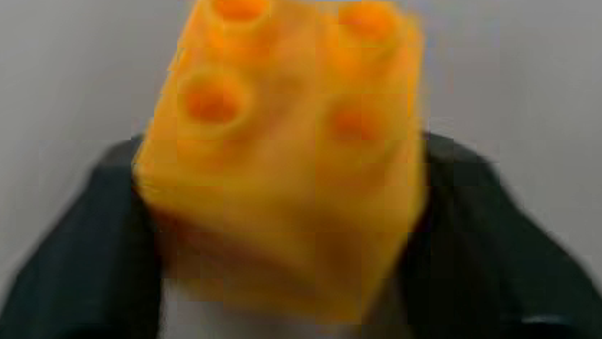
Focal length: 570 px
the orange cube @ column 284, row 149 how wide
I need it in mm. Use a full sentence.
The orange cube @ column 284, row 149 has a width of 35 millimeters.
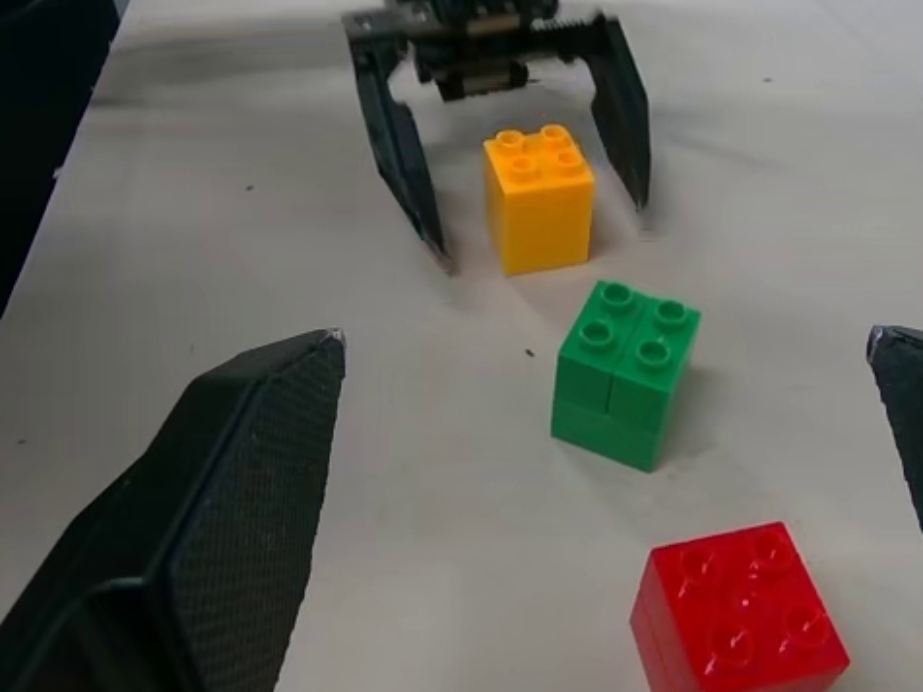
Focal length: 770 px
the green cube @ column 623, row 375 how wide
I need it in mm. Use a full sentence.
The green cube @ column 623, row 375 has a width of 30 millimeters.
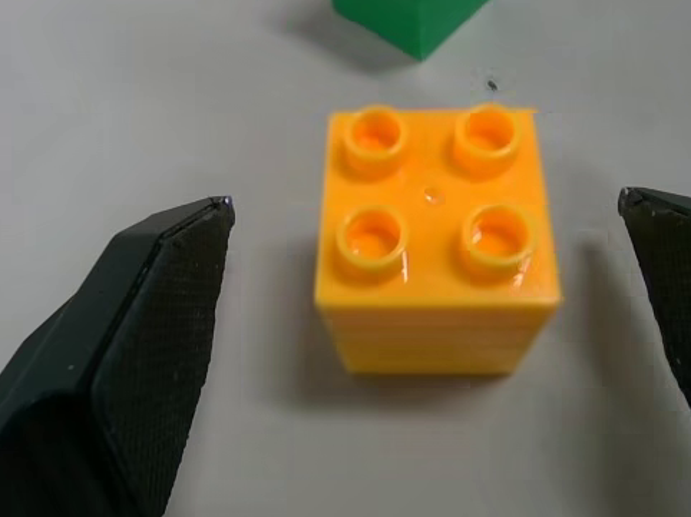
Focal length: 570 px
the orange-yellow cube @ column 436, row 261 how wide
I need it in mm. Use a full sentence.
The orange-yellow cube @ column 436, row 261 has a width of 33 millimeters.
